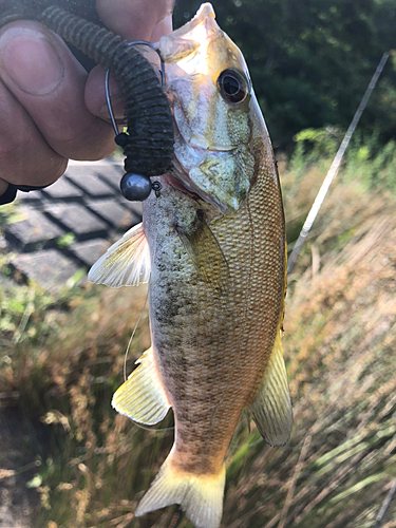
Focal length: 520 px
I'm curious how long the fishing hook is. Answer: 3.8 cm.
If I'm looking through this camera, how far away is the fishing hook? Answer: 12.4 cm.
